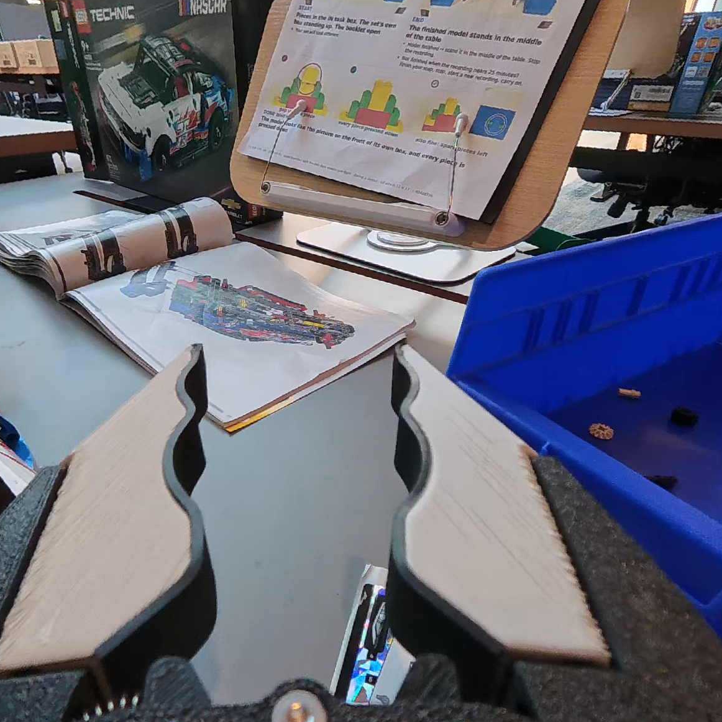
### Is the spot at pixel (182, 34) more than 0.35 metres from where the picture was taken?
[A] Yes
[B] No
[A]

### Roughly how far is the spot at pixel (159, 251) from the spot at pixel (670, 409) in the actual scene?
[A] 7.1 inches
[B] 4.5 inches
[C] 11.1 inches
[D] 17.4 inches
[D]

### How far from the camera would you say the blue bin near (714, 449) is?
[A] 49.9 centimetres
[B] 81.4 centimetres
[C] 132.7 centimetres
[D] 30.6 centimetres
[D]

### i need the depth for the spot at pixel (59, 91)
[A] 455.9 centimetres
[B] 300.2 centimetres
[B]

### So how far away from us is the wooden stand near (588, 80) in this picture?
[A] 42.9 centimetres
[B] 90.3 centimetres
[A]

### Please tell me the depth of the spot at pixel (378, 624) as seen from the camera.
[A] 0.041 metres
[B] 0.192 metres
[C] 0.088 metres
[B]

